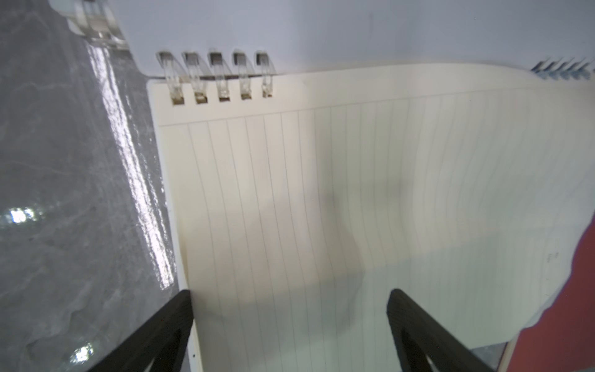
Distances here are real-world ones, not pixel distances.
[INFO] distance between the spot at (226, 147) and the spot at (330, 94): 2 inches
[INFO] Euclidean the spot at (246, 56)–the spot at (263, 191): 2 inches
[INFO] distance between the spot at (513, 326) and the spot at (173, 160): 11 inches
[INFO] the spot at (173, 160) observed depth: 4 inches
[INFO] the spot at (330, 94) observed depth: 4 inches
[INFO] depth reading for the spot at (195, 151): 4 inches
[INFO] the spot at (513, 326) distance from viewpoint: 7 inches
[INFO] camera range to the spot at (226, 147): 4 inches
